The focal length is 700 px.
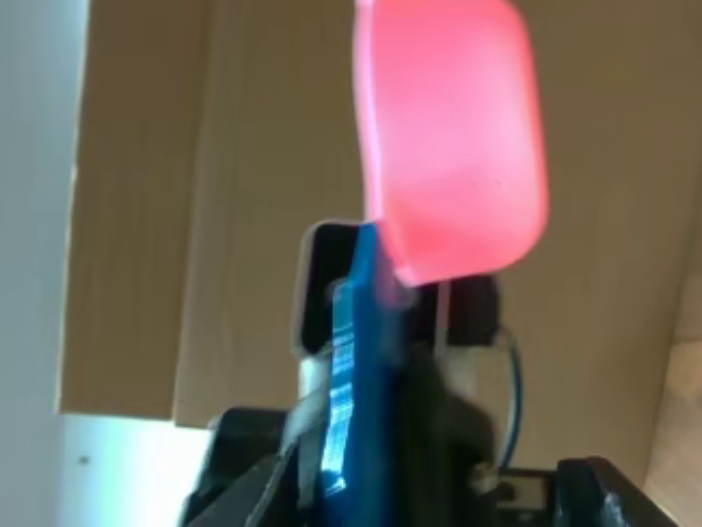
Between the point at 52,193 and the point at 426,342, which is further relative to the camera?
the point at 52,193

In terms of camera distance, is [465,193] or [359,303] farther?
[465,193]

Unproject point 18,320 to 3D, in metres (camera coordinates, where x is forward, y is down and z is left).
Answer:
(2.196, 0.165, 0.966)

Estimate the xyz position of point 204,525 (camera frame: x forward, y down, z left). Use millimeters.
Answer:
(75, 27, 15)

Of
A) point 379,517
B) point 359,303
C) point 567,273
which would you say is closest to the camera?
point 379,517

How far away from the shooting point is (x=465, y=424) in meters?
0.146

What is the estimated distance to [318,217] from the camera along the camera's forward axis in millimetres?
825

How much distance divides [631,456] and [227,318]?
0.540 meters

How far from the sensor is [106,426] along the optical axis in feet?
7.421

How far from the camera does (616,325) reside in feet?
2.770

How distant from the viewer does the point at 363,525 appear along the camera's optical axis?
88 mm

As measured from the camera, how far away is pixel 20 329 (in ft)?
7.225

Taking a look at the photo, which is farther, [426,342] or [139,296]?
[139,296]

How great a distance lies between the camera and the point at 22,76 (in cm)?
205.1

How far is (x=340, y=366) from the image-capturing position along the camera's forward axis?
0.104 metres

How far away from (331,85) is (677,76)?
0.410m

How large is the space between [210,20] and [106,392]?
1.475ft

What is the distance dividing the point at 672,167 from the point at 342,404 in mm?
818

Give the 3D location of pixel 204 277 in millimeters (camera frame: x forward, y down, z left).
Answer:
(843, 15, 167)

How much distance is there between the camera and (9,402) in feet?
7.378

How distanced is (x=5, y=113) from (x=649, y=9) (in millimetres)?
1849

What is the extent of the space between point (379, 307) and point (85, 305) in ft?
2.656

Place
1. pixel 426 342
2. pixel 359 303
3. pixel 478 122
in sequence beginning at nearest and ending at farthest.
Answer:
pixel 359 303, pixel 478 122, pixel 426 342
